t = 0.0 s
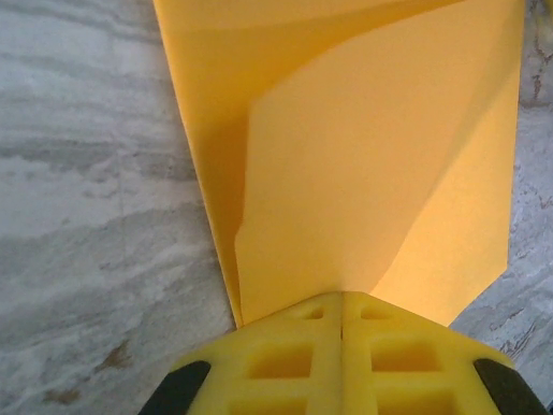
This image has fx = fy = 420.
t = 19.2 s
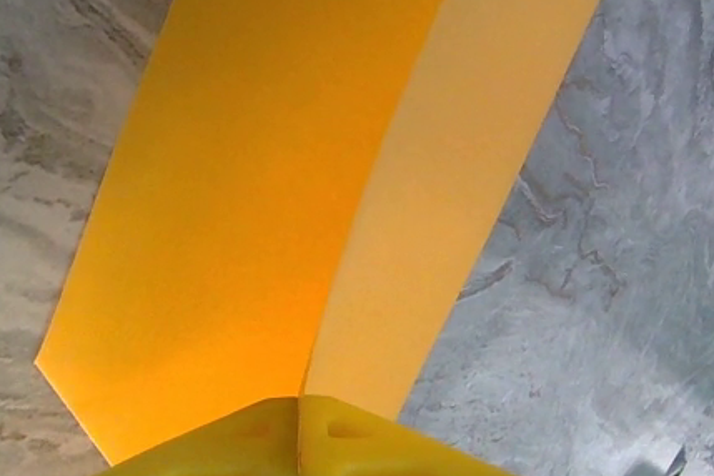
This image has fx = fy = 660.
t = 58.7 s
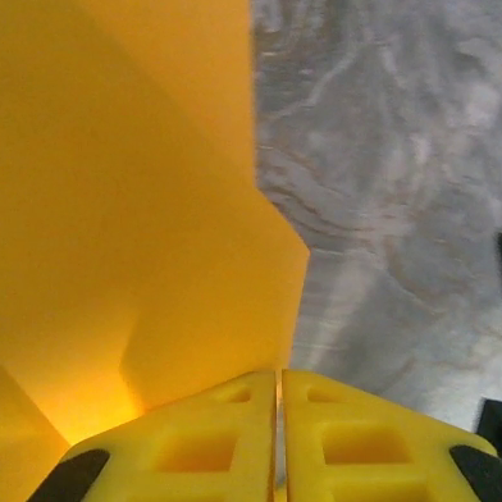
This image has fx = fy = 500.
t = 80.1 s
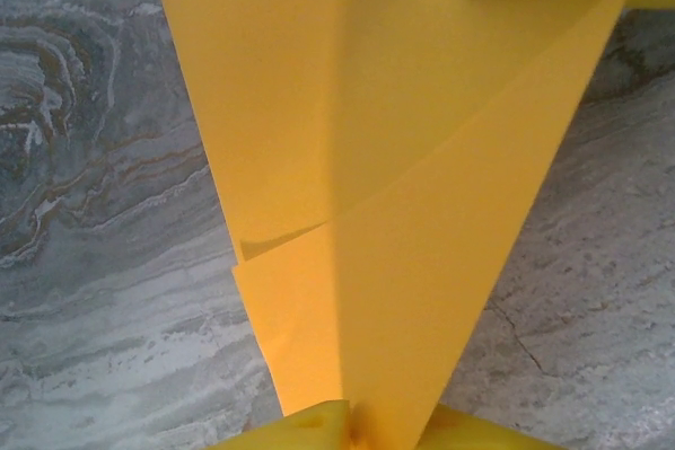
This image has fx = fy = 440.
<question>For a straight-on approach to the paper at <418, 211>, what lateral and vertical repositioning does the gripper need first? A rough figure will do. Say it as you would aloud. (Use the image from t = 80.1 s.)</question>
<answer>one centimetre right and four centimetres up</answer>
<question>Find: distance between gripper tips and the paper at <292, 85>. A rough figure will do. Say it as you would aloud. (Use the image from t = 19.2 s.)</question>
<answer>five centimetres</answer>
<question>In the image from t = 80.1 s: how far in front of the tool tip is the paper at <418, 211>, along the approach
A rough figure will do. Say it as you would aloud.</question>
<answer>two centimetres</answer>
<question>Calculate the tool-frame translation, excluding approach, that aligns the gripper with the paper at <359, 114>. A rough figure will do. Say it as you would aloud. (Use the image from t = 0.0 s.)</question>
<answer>zero centimetres right and four centimetres up</answer>
